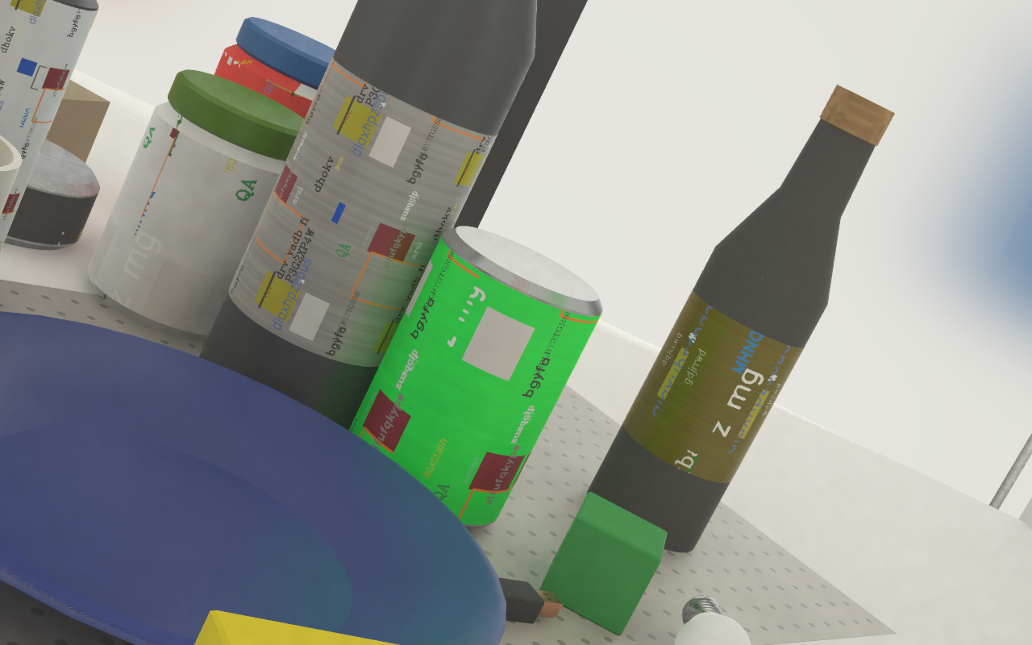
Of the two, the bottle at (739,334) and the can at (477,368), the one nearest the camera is the can.
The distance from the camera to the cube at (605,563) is twenty-four inches.
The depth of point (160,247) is twenty-six inches.
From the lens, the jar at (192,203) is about twenty-six inches away.
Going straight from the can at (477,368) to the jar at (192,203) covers six inches.
